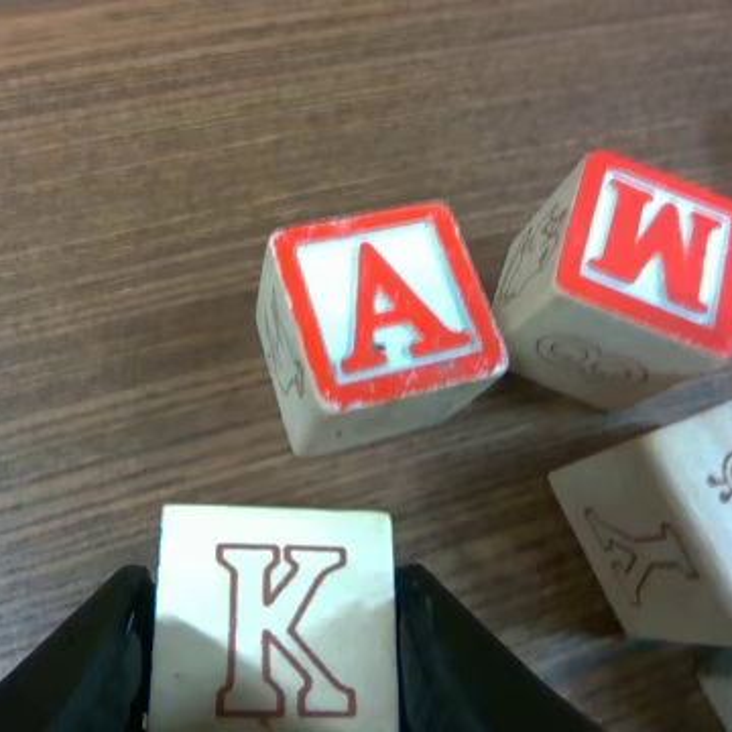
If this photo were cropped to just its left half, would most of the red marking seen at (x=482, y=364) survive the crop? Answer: No.
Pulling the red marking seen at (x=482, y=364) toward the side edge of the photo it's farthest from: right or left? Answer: Left.
